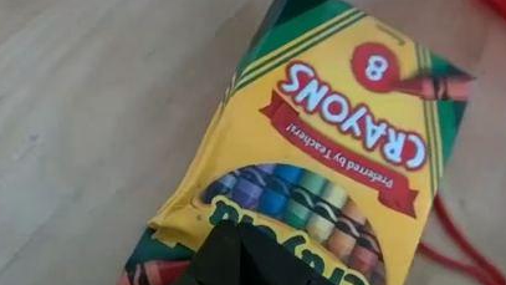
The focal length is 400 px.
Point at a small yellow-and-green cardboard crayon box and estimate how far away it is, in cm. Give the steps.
Pixel: (326, 181)
Edges: (207, 130), (416, 249)
Size in pixels = √((416 − 207)² + (249 − 130)²) = 241 px
Real size ≈ 5.8 cm
Depth = focal length × real size / size in pixels = 400 × 5.8 / 241 = 9.6 cm
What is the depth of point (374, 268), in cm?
9.4
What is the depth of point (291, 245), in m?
0.093
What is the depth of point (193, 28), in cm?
11.4
